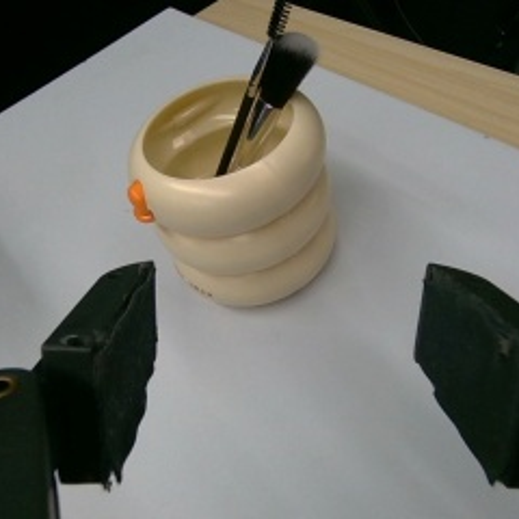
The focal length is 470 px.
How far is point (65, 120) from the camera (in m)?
0.47
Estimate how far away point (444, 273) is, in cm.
9.1
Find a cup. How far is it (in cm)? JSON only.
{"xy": [243, 221], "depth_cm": 21.5}
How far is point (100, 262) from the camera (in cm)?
33.7
